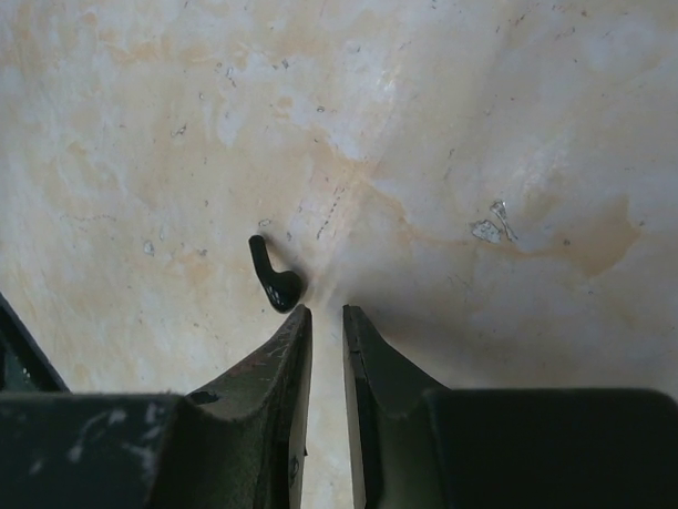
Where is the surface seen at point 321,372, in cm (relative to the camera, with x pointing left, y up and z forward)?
(0.7, -4.5, 16.6)

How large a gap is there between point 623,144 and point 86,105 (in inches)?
9.68

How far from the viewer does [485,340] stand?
4.97 inches

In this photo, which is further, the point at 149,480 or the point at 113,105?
the point at 113,105

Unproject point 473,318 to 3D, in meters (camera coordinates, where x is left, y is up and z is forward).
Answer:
(-0.040, -0.019, 0.127)

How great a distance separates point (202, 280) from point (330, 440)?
9.0 cm

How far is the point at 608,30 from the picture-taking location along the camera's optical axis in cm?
9.6

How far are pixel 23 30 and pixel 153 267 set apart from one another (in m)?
0.171

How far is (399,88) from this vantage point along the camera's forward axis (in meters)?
0.128

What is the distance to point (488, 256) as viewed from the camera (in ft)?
0.399

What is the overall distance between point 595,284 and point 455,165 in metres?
0.047

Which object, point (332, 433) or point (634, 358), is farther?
point (332, 433)

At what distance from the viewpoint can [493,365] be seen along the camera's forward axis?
4.97 inches

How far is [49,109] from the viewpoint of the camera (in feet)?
0.840

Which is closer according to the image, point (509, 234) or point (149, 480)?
point (149, 480)

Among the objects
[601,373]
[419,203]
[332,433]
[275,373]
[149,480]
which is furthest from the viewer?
[332,433]

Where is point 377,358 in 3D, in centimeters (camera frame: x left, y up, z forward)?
(-0.8, -2.3, 9.6)

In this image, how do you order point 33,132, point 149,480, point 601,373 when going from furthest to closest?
point 33,132 → point 601,373 → point 149,480

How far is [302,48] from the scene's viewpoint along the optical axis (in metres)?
0.144

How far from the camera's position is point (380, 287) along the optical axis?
144 millimetres

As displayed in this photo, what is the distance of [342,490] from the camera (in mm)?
171

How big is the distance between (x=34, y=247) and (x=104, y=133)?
0.136m

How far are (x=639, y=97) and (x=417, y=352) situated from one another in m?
0.090
